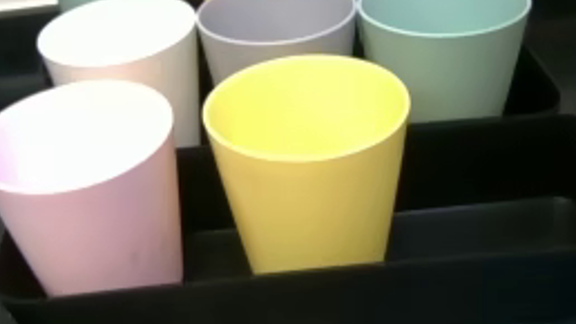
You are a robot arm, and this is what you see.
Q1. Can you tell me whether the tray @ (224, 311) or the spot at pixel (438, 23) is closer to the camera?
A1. tray @ (224, 311)

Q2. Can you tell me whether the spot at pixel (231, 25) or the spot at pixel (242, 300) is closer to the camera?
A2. spot at pixel (242, 300)

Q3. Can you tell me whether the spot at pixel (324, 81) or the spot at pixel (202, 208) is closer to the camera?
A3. spot at pixel (324, 81)

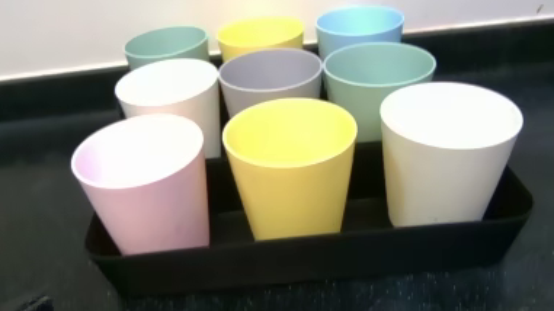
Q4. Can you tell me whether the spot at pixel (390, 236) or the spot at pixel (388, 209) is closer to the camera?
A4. spot at pixel (390, 236)

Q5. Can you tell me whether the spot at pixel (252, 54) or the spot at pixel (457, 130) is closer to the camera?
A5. spot at pixel (457, 130)

